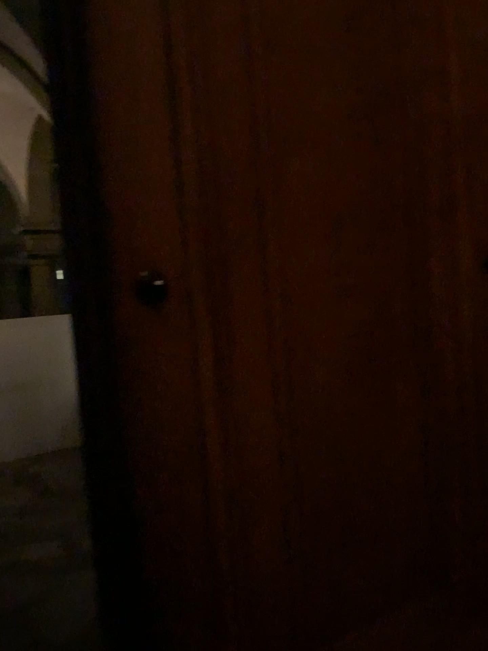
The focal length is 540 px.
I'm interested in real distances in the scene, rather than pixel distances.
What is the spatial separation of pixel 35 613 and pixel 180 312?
3.81 metres

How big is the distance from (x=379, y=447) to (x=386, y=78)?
0.91 meters

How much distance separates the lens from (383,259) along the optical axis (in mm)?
1319

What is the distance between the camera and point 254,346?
3.55 ft

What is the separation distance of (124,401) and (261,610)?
1.84 ft

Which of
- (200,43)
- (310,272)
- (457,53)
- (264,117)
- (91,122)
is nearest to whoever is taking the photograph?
(91,122)

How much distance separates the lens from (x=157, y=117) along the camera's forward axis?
97cm

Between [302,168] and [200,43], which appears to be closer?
[200,43]

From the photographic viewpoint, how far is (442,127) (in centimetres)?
143

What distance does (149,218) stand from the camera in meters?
0.95

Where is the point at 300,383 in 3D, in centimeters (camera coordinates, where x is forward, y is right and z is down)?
(119, 13, 14)

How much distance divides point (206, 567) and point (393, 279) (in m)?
0.79

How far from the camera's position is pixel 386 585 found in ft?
4.40

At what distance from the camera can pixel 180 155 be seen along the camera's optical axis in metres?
1.00

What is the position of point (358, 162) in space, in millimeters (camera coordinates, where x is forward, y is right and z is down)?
(1266, 270, -364)

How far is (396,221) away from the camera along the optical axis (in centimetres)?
136

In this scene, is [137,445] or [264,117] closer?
[137,445]

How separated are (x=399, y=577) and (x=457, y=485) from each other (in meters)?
0.29

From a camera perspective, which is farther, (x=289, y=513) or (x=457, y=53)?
(x=457, y=53)

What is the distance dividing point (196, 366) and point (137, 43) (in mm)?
571

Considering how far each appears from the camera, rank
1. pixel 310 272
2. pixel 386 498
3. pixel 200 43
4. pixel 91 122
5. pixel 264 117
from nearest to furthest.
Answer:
1. pixel 91 122
2. pixel 200 43
3. pixel 264 117
4. pixel 310 272
5. pixel 386 498

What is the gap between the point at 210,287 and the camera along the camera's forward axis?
1.04 meters

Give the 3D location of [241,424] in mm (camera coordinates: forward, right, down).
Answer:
(1069, -3, 210)
